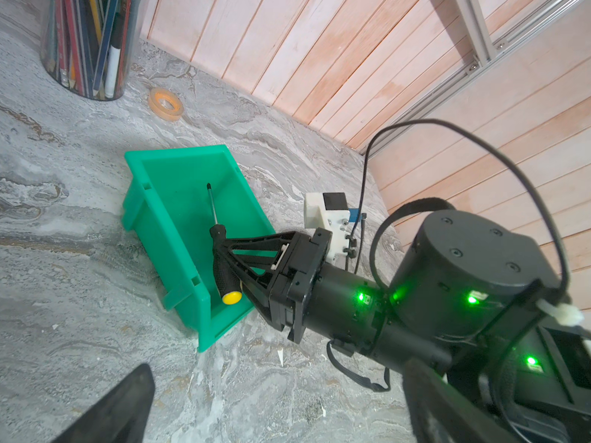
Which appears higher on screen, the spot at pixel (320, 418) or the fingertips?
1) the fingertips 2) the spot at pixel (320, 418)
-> 1
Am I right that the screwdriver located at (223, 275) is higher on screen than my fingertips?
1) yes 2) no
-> 1
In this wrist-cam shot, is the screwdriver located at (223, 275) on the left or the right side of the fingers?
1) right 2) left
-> 2
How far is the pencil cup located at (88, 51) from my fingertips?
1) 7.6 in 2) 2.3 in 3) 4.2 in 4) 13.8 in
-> 4
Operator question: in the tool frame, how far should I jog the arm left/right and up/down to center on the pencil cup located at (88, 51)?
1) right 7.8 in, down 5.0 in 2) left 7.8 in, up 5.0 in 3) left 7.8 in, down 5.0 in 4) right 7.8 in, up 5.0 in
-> 2
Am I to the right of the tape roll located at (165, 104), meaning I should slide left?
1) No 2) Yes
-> 2
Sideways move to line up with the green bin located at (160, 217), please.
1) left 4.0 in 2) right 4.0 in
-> 1
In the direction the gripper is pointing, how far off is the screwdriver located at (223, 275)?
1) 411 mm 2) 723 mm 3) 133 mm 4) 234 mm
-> 3
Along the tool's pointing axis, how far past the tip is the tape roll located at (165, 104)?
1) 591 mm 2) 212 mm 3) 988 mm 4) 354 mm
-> 4
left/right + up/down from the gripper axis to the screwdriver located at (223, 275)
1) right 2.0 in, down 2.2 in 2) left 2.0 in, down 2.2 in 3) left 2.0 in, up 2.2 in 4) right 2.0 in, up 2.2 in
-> 2
